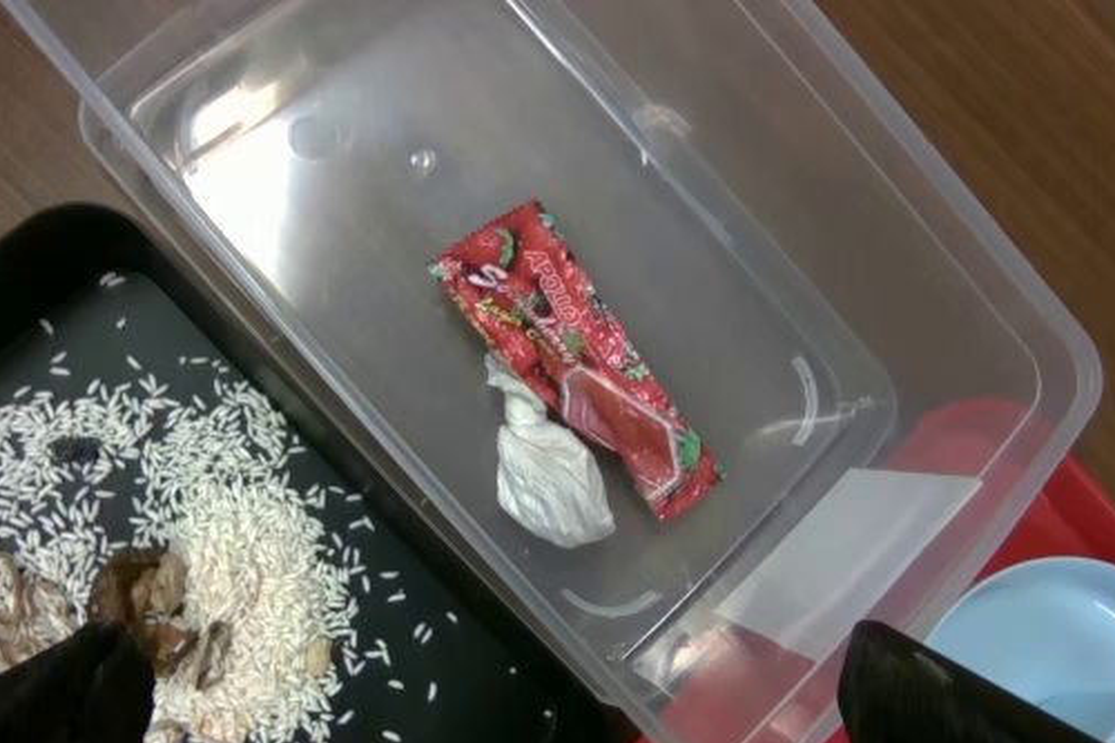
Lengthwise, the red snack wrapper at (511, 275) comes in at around 13.4 centimeters.
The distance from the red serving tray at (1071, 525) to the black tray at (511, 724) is 27.2 centimeters.
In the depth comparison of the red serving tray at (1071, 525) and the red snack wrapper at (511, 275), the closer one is the red snack wrapper.
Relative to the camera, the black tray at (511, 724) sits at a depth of 27.7 centimeters.
